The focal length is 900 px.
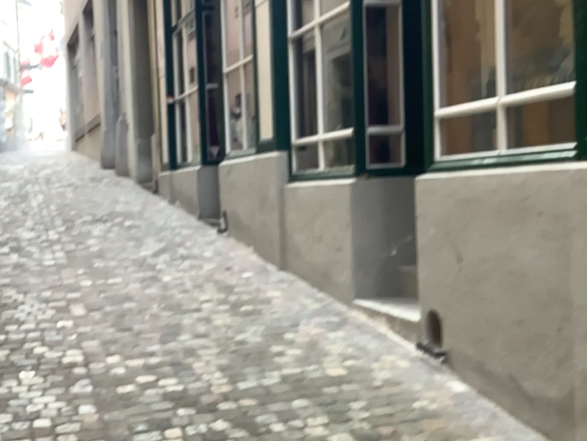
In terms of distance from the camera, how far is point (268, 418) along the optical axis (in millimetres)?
3647

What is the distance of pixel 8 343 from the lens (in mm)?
4677

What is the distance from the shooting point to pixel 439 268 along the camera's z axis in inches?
169

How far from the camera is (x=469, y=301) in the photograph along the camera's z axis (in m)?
4.03

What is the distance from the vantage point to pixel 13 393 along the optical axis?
392 centimetres

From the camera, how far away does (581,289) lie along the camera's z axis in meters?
3.23

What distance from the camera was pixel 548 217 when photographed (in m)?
3.42

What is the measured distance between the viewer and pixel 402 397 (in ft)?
12.7
